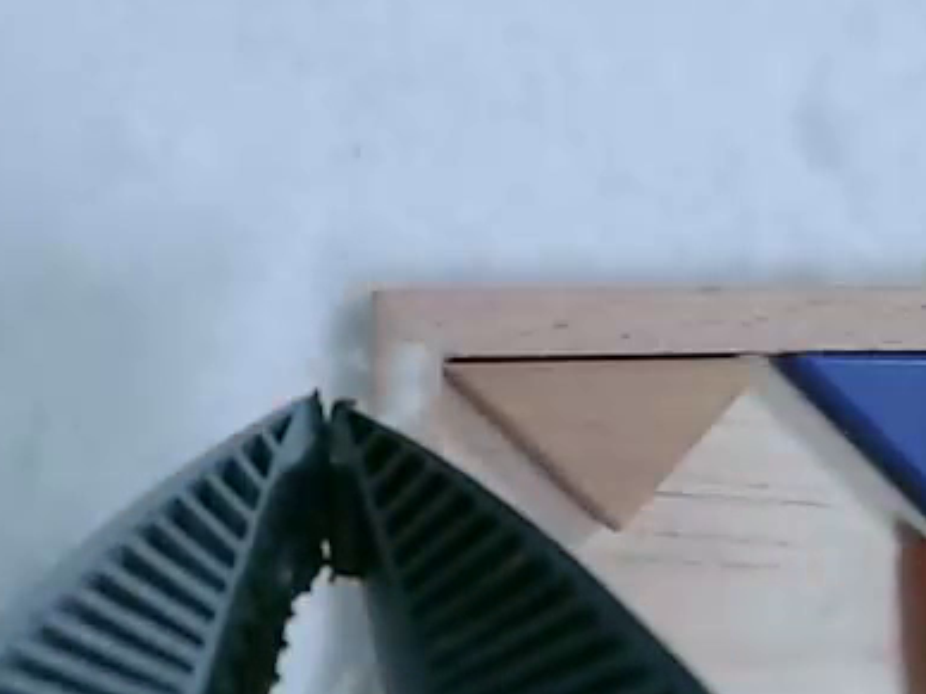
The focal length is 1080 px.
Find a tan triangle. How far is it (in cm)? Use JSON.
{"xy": [602, 423], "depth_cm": 16.2}
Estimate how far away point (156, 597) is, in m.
0.093
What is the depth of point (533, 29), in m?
0.174
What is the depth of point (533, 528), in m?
0.103
